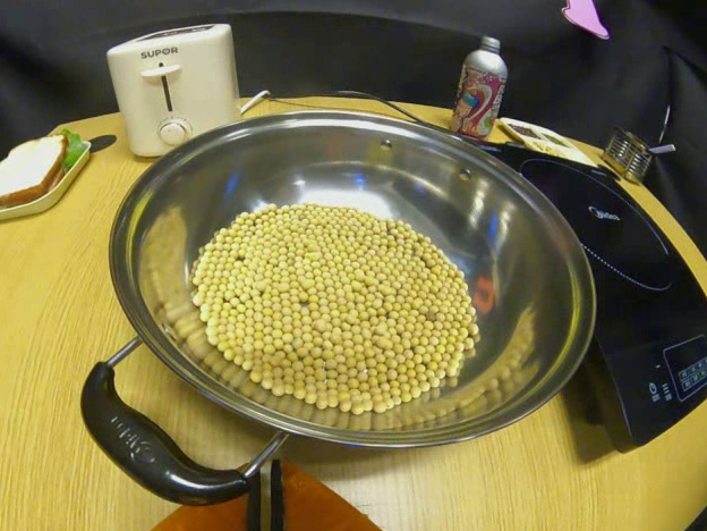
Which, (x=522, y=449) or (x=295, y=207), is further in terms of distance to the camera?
(x=295, y=207)

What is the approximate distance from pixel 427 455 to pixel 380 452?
0.026 m

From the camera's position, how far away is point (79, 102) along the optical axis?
449 millimetres

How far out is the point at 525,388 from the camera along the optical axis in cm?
13.9

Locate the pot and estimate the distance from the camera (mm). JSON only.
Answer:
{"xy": [351, 279], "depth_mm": 224}

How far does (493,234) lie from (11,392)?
1.120 ft

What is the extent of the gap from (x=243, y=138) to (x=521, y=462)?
29.2 cm

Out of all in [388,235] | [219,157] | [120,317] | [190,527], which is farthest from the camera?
[388,235]

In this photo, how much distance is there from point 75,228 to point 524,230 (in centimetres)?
35.1

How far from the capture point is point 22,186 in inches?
9.16

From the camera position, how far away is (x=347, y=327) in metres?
0.199

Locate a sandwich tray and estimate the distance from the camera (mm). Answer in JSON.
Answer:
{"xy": [25, 177], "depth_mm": 241}

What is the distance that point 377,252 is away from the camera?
245 mm

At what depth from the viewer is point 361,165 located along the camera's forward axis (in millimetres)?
275

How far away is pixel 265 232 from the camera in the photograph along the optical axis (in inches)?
9.38

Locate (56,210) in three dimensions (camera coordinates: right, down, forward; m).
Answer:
(-0.276, -0.073, 0.258)

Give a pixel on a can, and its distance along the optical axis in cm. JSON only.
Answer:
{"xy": [479, 89], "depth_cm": 40.9}

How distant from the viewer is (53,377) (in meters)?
0.149

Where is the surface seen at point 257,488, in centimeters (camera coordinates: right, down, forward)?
(-3.0, 8.9, 10.2)

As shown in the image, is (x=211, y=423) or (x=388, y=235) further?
(x=388, y=235)
